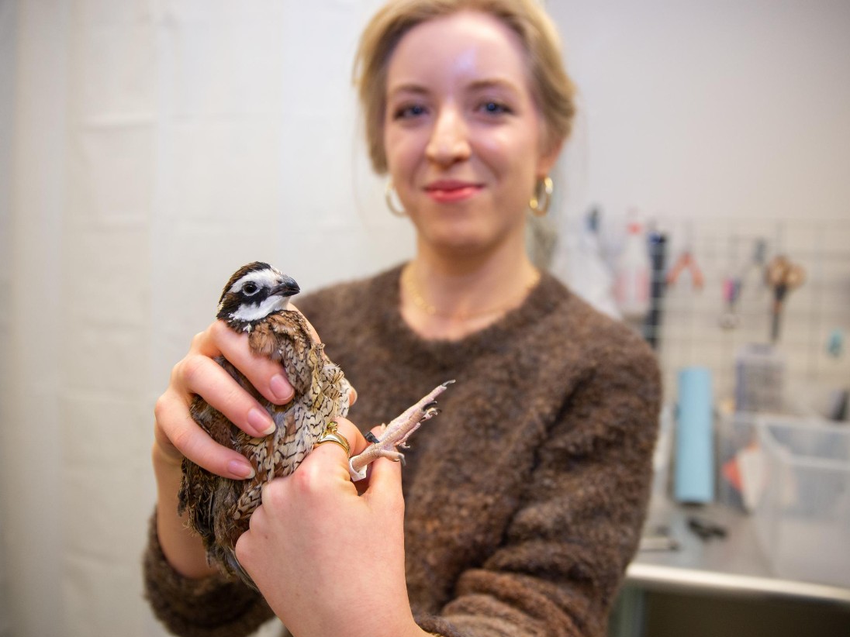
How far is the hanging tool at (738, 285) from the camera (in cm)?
149.3
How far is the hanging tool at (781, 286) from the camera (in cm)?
143.8
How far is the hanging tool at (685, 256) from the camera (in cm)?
150.8
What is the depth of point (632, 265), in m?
1.530
